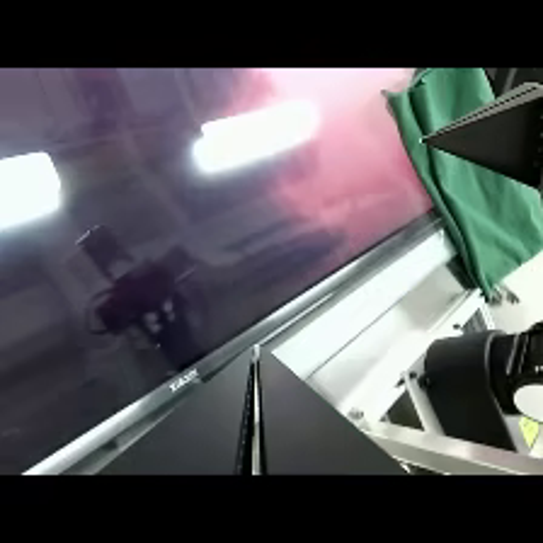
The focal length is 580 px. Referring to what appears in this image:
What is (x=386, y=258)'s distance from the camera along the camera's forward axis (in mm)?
680

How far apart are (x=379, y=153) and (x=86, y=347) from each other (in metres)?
0.46

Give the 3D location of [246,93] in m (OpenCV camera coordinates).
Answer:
(-0.007, -0.179, 0.556)

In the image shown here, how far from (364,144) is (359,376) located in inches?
10.96

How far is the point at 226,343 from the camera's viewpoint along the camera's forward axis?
19.00 inches

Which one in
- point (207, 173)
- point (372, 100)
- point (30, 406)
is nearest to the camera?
point (30, 406)

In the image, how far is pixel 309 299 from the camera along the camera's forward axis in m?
0.57

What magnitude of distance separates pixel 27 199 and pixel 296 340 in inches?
10.48

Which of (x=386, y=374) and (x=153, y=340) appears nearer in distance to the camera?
(x=153, y=340)

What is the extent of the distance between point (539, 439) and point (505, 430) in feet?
0.21

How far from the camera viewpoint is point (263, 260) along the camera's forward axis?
1.745 feet

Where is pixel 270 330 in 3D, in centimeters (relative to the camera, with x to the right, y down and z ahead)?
(1.5, 4.5, 52.4)

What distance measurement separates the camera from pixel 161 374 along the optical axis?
1.412 feet

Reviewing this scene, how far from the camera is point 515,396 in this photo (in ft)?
1.85

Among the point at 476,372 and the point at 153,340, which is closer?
the point at 153,340

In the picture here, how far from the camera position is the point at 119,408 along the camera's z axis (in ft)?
1.31

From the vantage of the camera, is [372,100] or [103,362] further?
[372,100]

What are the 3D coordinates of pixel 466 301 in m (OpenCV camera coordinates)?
(0.280, 0.028, 0.763)

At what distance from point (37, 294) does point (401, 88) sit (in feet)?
1.90

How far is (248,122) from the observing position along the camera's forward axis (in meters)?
0.55

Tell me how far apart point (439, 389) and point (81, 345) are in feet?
1.31

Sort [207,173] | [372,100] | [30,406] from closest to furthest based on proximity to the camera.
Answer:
[30,406] < [207,173] < [372,100]

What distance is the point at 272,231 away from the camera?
21.56 inches
